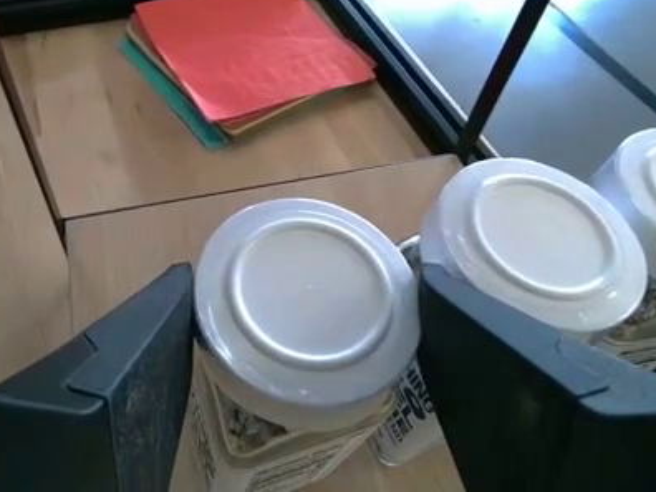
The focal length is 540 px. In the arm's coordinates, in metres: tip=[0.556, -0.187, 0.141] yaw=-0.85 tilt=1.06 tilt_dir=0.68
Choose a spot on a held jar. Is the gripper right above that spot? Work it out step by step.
Held jar: pixel (305, 285)
Going straight down, the gripper lands at: (307, 288)
Offset right in the picture ≈ -0.001 m
Offset up in the picture ≈ -0.003 m
Picture right, in the arm's axes = (cos(yaw), sin(yaw)) = (cos(-0.85), sin(-0.85)) = (0.660, -0.751)
Picture up, in the arm's axes = (-sin(yaw), cos(yaw)) = (0.751, 0.660)
Move = offset right × picture right + offset up × picture up = -0.001 × (0.660, -0.751) + (-0.003) × (0.751, 0.660) = (-0.003, -0.001) m
Goal = tip + move = (0.556, -0.187) + (-0.003, -0.001) = (0.553, -0.188) m
Length of the move = √((-0.003)² + (-0.001)²) = 0.003 m
Lined up (within 0.02 m)? 0.003 < 0.02, so yes
